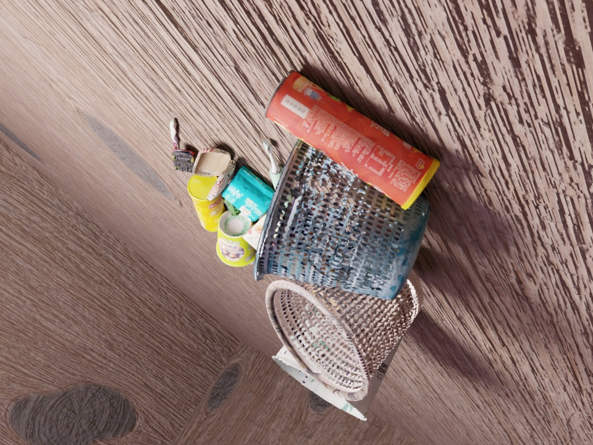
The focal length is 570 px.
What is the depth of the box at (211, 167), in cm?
111.7
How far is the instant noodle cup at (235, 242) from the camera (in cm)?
136.3
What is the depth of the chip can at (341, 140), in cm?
70.1
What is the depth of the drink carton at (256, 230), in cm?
116.6
